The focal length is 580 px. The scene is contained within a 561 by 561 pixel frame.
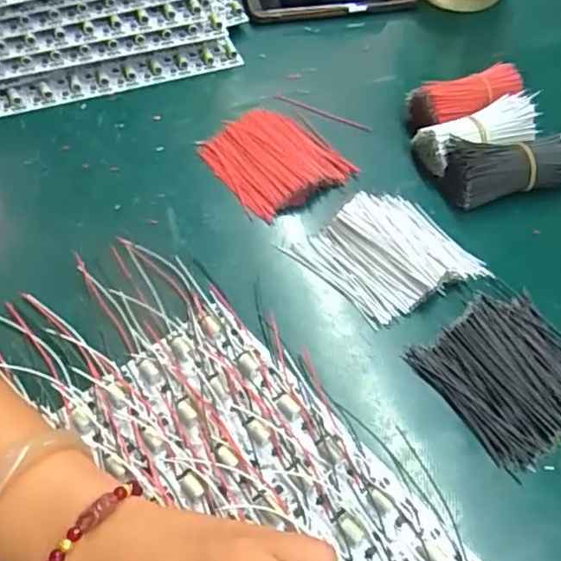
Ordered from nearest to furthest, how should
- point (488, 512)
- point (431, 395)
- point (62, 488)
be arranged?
1. point (62, 488)
2. point (488, 512)
3. point (431, 395)

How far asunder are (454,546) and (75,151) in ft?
1.219

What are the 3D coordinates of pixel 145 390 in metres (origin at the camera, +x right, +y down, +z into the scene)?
(-0.077, 0.063, 0.333)

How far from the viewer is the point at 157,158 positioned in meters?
0.448

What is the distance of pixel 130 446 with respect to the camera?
0.313 metres

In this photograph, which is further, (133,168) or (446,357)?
(133,168)

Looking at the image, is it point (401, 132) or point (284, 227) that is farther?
point (401, 132)

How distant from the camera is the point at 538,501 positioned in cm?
30.2

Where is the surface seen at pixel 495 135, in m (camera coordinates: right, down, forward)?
(0.161, -0.108, 0.437)

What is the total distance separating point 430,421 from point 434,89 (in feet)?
0.837

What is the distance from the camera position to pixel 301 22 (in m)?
0.555

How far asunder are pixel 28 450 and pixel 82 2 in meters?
0.378

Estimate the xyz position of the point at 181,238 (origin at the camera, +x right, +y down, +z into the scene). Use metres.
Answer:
(-0.068, -0.029, 0.406)

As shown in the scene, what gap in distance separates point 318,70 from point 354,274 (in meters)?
0.224

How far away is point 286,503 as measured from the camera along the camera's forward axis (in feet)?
0.983

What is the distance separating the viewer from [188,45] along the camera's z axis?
50.8 centimetres

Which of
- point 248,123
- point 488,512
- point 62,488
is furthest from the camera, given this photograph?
point 248,123

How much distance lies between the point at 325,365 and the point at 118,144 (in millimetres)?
243

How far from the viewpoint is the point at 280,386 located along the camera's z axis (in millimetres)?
337

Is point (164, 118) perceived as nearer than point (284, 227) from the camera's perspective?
No

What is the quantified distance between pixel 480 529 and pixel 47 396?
244mm

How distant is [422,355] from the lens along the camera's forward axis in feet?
1.149

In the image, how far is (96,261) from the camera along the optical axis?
1.269ft
